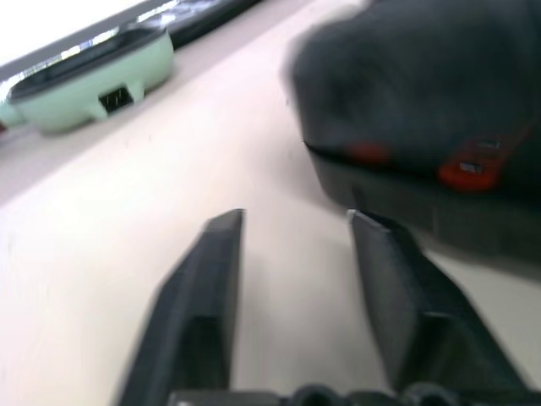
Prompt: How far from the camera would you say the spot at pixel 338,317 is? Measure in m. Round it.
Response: 0.09

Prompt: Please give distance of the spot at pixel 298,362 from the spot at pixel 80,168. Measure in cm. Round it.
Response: 22

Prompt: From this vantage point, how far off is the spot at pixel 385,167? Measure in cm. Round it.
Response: 11

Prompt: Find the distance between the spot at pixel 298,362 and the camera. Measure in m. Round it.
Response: 0.09

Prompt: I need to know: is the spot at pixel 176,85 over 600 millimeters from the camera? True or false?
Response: false

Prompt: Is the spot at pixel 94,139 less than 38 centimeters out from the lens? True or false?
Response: true

